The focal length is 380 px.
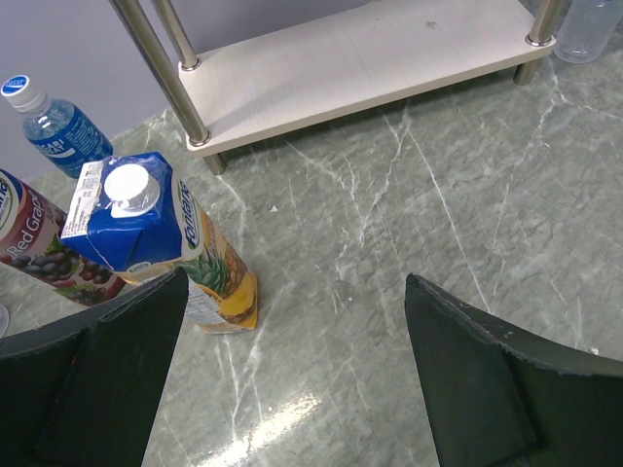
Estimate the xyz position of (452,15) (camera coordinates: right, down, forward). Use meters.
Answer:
(0.205, -0.319, 0.545)

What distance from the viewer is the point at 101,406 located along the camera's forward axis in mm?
90

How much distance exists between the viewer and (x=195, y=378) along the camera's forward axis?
41.3cm

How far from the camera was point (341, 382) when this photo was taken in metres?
0.389

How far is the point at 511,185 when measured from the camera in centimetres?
47.0

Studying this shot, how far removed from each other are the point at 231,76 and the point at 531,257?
461 mm

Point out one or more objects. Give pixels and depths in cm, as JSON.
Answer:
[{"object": "pineapple carton", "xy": [147, 234], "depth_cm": 24.7}, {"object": "grape carton", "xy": [39, 248], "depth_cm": 36.0}]

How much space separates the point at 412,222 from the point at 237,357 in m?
0.259

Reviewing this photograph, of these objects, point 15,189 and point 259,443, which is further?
point 259,443

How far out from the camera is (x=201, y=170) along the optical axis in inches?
21.89

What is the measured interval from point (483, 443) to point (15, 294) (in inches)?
23.63

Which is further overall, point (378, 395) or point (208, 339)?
point (208, 339)

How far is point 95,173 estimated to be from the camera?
26.2 centimetres

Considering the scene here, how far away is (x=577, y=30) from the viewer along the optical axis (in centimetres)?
52.1

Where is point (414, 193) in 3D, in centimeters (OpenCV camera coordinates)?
(13.2, -5.5, 48.5)

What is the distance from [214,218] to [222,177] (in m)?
0.068

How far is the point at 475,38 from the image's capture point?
0.514 m

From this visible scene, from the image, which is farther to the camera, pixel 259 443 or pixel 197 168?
pixel 197 168
